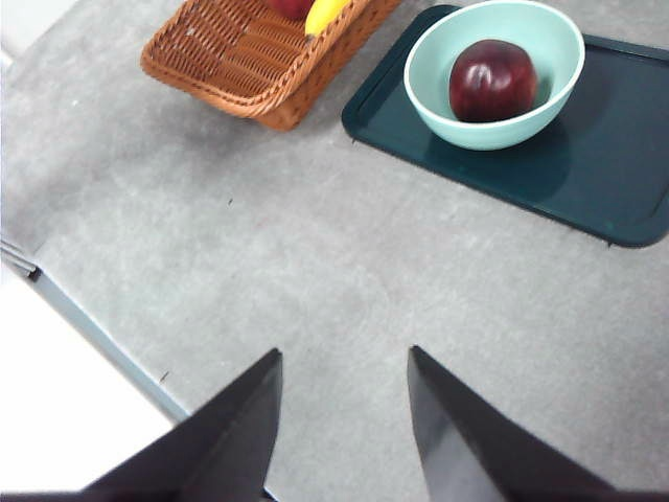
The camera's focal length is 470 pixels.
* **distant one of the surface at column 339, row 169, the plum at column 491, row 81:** surface at column 339, row 169
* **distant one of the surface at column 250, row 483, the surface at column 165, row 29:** surface at column 165, row 29
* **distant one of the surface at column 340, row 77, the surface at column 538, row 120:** surface at column 340, row 77
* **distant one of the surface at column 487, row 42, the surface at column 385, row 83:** surface at column 385, row 83
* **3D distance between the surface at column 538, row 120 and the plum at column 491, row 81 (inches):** 1.7
